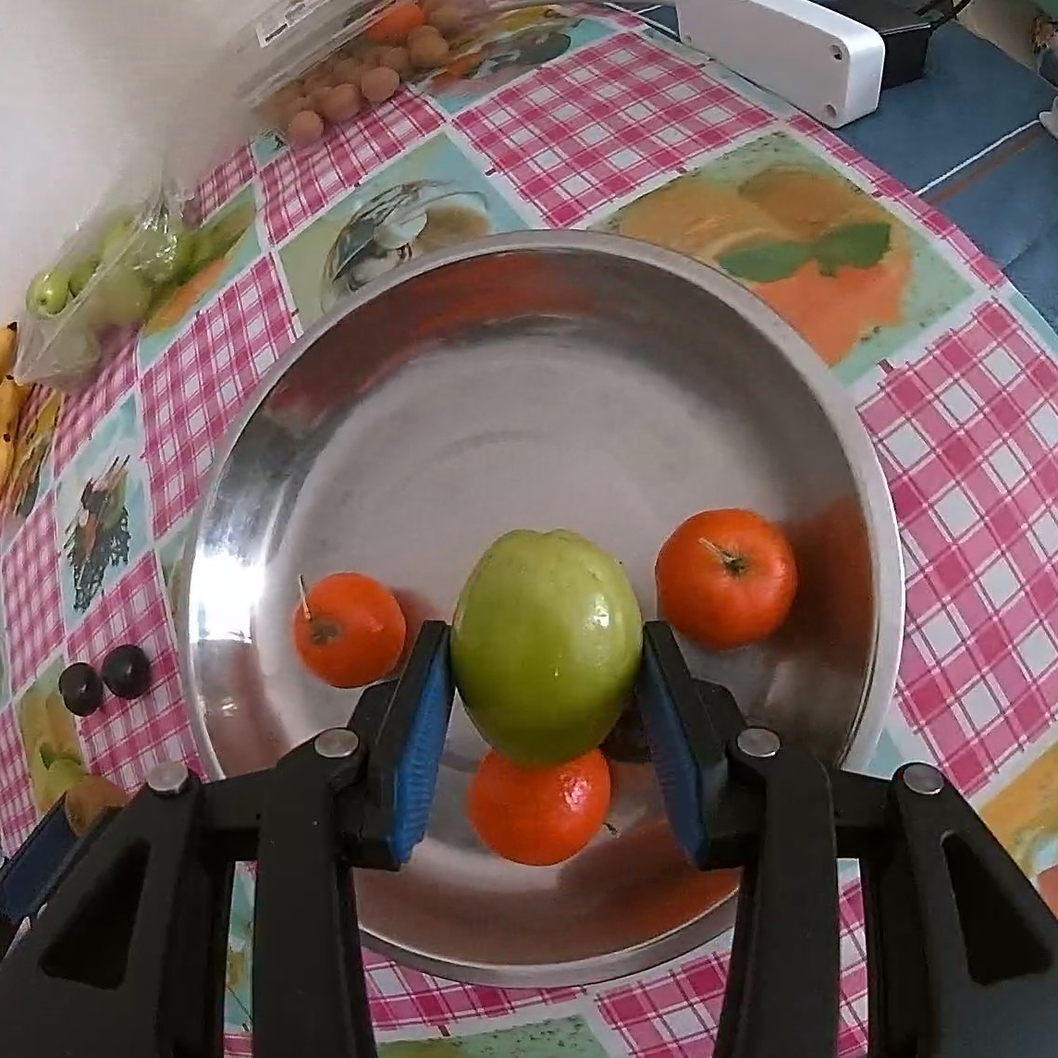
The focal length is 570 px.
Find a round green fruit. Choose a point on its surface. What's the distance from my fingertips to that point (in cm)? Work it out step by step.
Where the fingertips would meet: at (544, 647), depth ≈ 12.9 cm
Round green fruit: at (544, 646), depth ≈ 9.7 cm
Forward = object depth - fingertip depth = 9.7 - 12.9 = -3.2 cm
Right of the fingertips ≈ 0.0 cm
Down from the fingertips ≈ -0.9 cm
Total distance = sqrt(forward^2 + right^2 + down^2) = sqrt((-3.2)^2 + 0.0^2 + (-0.9)^2) = 3.3 cm
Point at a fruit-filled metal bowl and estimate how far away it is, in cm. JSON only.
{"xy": [606, 387], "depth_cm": 18.2}
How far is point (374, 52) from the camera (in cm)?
27.2
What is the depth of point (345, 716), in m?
0.179
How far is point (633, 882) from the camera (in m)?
0.127
